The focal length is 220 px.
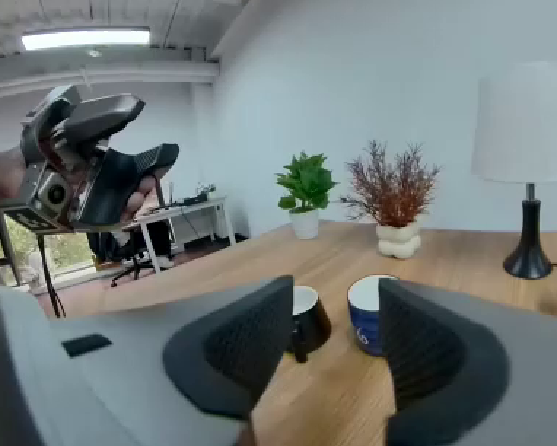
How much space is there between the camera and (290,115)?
1609mm

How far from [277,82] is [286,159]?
676mm

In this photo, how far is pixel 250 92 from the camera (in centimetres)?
203.3

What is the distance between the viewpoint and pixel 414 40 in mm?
650

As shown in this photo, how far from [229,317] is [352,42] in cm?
141.7

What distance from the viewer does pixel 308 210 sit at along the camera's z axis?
742 millimetres

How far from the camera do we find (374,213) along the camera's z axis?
495 millimetres

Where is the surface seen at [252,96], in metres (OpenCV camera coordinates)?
(-0.308, -1.254, 2.018)

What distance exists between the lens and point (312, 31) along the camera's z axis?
1134 mm

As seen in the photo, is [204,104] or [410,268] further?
[204,104]

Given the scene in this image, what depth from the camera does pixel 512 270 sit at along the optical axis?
272 mm

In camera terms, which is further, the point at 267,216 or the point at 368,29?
the point at 267,216

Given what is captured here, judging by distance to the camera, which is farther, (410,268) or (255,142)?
(255,142)

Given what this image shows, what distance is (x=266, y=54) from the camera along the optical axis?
164.8cm

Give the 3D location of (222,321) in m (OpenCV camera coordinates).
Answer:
(-0.020, 0.035, 0.079)

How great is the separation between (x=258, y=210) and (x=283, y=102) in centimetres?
130.7

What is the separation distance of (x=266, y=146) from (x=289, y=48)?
923mm

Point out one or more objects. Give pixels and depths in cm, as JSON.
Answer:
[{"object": "dark cup", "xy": [305, 319], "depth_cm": 31.0}, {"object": "blue cup", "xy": [368, 312], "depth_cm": 24.7}]
